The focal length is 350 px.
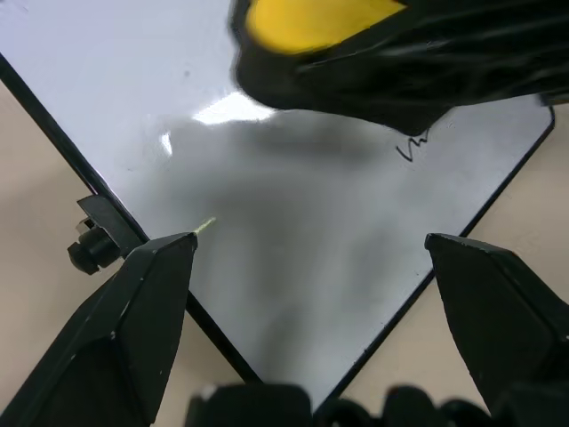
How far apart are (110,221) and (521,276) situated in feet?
0.361

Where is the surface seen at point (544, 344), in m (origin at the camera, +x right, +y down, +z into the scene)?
(0.046, 0.023, 0.061)

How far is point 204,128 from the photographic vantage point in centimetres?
13.1

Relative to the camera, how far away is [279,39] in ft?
0.272

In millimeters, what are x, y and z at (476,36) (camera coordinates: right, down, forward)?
(38, -35, 68)

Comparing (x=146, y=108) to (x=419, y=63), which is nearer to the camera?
(x=419, y=63)

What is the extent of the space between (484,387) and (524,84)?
0.070m

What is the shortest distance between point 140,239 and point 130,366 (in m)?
0.063

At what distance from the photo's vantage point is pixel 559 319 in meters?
0.061

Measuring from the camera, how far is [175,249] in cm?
8.7

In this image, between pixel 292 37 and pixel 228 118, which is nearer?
pixel 292 37

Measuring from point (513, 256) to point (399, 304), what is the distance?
0.263 feet

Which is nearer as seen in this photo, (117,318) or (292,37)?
(117,318)

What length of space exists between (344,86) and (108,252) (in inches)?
3.37

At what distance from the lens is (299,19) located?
8.6 centimetres

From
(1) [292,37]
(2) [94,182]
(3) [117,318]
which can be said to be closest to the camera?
(3) [117,318]

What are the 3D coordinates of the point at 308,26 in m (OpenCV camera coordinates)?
(0.006, -0.045, 0.084)

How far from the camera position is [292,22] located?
85 millimetres

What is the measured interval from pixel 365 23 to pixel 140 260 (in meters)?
0.072

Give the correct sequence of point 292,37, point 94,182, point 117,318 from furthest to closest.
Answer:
point 94,182 > point 292,37 > point 117,318

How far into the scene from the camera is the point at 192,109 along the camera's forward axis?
5.13 inches

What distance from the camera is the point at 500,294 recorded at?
7.2cm

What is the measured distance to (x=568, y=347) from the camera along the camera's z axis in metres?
0.058
